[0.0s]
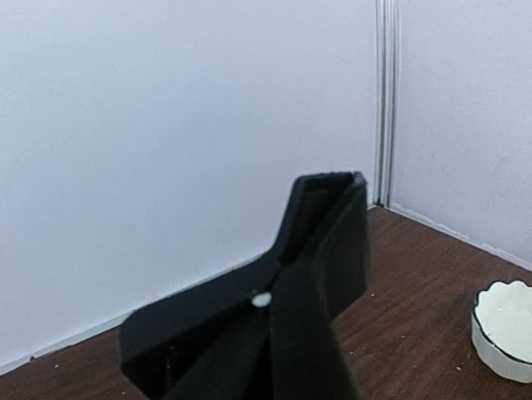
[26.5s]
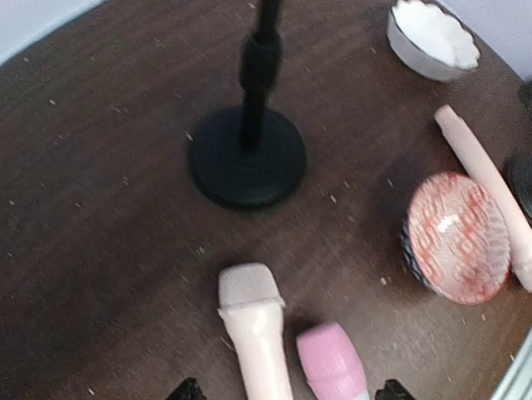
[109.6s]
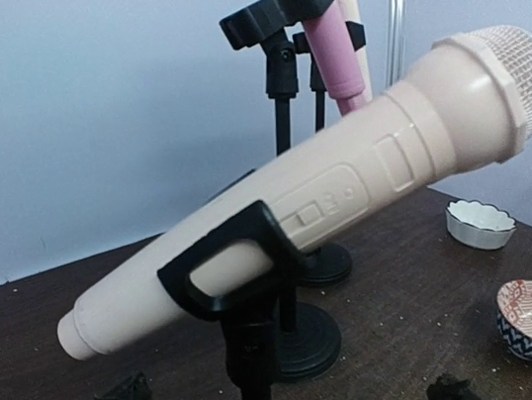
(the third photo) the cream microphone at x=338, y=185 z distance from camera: 96 millimetres
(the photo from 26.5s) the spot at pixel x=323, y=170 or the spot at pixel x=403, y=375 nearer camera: The spot at pixel x=403, y=375
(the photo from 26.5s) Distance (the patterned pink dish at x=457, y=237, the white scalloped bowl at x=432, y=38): 305 millimetres
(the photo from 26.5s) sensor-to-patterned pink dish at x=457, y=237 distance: 295 millimetres
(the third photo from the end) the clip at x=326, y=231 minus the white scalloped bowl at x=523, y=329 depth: -207 millimetres
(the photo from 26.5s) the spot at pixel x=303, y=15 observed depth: 406 millimetres
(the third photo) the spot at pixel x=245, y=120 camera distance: 644 millimetres
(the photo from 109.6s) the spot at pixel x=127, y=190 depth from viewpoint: 546 millimetres
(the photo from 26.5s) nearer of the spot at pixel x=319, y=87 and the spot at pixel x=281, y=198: The spot at pixel x=281, y=198
